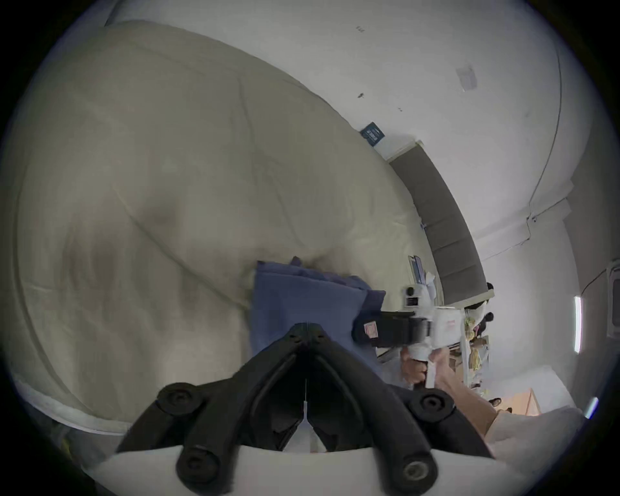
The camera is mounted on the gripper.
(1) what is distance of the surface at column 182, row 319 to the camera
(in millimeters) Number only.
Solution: 116
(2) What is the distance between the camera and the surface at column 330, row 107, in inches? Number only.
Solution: 31.2
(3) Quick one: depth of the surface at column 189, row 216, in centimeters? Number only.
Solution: 14.9
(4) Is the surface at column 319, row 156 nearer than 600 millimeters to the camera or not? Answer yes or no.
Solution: yes
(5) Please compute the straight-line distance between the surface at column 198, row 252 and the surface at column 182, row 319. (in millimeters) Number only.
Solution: 61
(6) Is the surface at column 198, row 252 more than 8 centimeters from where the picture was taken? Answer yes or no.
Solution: yes
